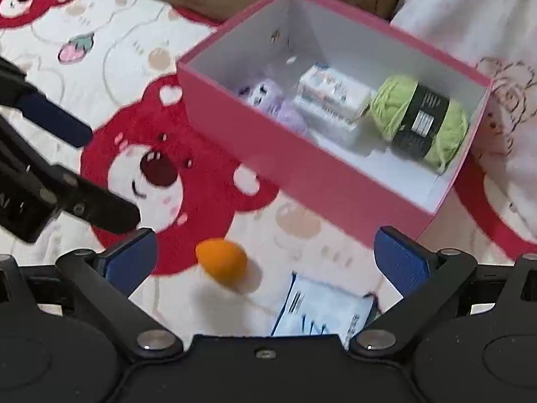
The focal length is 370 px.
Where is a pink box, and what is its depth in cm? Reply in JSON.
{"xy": [364, 186], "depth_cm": 28.9}
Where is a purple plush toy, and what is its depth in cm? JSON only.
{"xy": [264, 96], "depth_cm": 41.8}
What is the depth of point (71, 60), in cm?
52.6
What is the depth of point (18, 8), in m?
0.608
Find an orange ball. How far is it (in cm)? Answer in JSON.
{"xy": [222, 258], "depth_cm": 32.0}
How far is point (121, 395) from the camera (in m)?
0.044
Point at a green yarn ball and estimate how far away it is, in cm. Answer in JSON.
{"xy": [389, 105], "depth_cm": 38.7}
